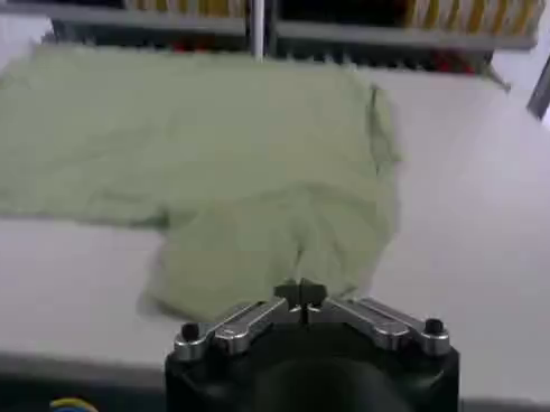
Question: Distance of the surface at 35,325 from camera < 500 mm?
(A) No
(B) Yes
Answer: B

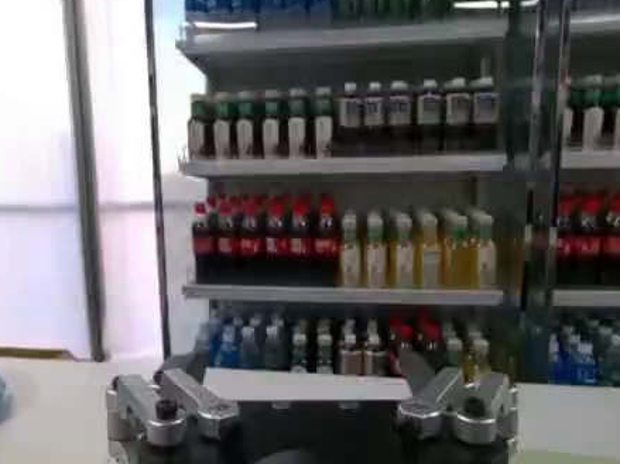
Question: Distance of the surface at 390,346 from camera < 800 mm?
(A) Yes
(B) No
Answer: B

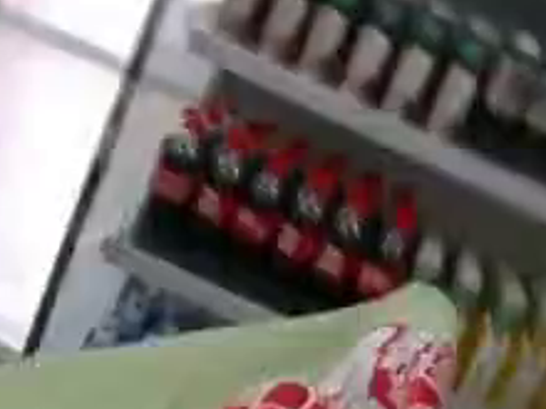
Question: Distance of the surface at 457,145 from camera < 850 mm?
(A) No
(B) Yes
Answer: A

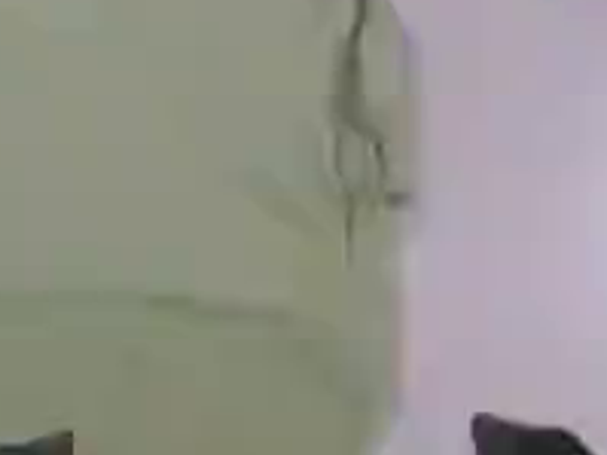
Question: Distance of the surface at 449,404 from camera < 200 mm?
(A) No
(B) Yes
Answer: A

